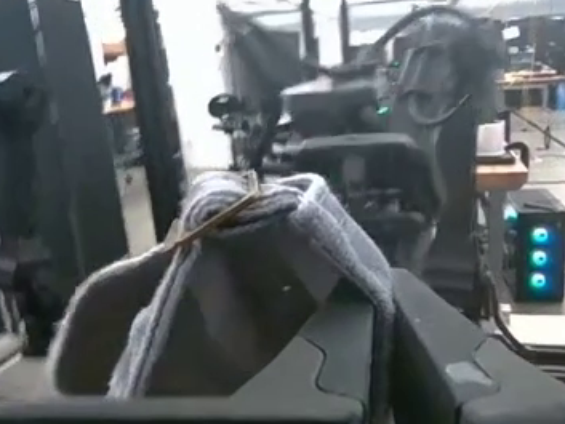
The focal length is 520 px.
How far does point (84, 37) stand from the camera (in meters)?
2.94

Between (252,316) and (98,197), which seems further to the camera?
(98,197)

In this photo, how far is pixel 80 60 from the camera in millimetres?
2936

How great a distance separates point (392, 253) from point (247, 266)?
0.15 m

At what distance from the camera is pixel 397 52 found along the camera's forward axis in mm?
492

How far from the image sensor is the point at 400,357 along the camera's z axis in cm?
8.7

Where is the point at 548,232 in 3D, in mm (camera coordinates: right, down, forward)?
(1297, 101, 2424)

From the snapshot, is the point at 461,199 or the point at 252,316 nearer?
the point at 252,316

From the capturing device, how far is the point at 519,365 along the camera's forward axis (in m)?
0.06

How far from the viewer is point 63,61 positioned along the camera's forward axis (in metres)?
2.79

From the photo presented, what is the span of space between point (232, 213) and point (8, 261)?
0.76 meters

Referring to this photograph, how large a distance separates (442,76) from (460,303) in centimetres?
25.2

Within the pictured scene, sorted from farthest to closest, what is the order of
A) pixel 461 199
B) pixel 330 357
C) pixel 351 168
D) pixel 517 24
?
pixel 517 24 > pixel 461 199 > pixel 351 168 > pixel 330 357

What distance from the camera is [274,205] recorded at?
0.10m

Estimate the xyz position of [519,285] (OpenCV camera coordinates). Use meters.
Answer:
(1.196, 0.371, 2.520)

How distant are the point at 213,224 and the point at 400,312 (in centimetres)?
4.0

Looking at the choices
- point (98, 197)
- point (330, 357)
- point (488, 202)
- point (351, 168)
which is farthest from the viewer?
point (98, 197)

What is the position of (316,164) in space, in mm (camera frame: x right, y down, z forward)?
(17, -23, 249)

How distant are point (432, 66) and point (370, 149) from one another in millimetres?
278

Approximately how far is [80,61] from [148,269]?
10.270ft

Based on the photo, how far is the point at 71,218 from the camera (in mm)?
2993

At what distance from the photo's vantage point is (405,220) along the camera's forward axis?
0.24 m
